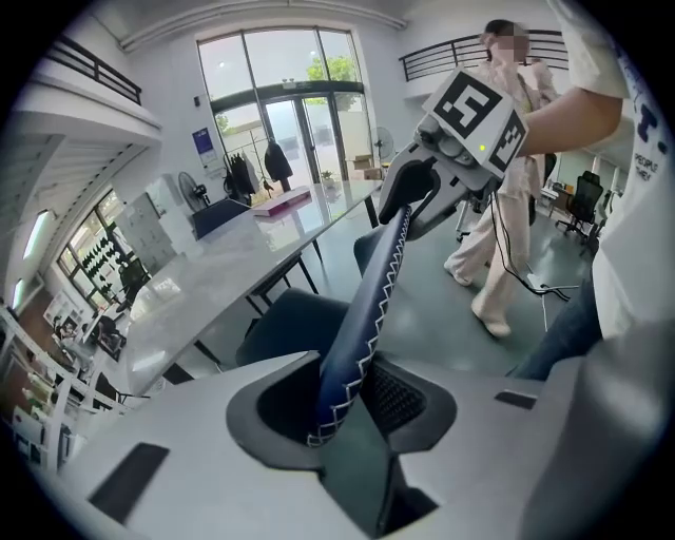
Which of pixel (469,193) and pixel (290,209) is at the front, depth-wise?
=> pixel (469,193)
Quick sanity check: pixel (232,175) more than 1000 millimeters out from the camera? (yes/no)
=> yes
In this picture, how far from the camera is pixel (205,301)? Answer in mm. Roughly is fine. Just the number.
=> 270
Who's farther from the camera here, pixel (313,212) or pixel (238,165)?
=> pixel (238,165)
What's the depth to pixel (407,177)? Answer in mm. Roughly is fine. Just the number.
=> 182
